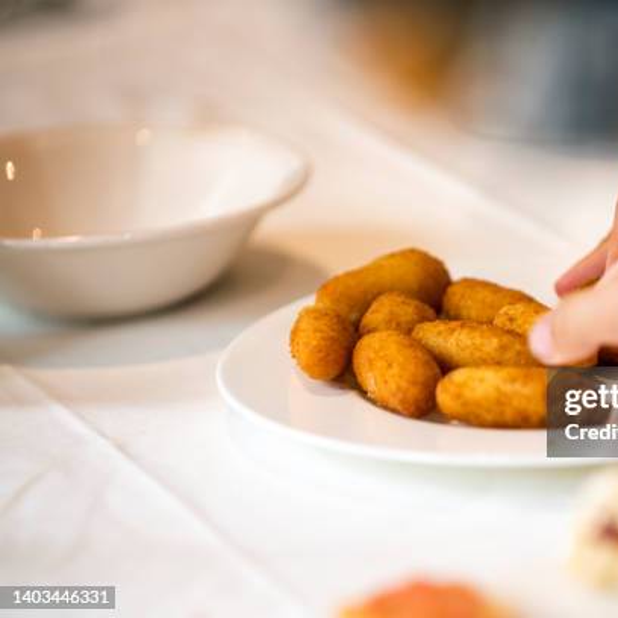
- Euclidean the white ceramic plate at (350, 412)–the fried croquette at (383, 280): 0.121 meters
- the white ceramic plate at (350, 412) distance from viewpoint: 0.823 meters
